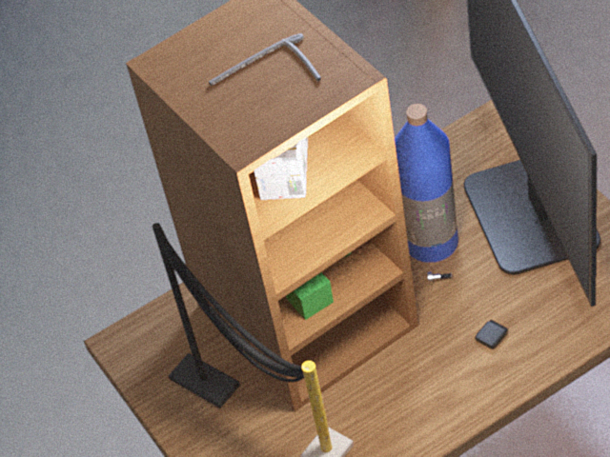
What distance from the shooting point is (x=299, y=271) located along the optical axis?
2.42 meters

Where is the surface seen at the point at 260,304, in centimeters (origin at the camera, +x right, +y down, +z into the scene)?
(-6.3, 10.7, 244.0)

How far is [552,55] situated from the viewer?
395.1cm

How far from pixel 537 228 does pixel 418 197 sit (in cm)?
24.1

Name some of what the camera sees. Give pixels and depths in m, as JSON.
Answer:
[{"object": "bottle", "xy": [426, 188], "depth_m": 2.620}, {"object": "plug", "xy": [491, 334], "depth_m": 2.647}]

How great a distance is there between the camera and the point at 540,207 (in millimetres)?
2748

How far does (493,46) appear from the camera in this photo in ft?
8.82

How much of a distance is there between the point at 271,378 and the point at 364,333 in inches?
6.50

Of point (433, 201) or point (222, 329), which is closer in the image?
point (222, 329)

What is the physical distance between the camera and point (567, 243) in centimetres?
257.5

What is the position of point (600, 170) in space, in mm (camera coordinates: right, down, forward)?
(638, -124, 3721)

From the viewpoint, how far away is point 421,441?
2.56m

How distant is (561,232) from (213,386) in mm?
580

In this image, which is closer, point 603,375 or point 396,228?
point 396,228

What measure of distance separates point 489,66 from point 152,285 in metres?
1.17

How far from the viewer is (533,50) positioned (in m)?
2.43

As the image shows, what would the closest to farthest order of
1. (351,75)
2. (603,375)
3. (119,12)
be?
(351,75), (603,375), (119,12)

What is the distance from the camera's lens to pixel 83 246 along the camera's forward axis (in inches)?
148.56
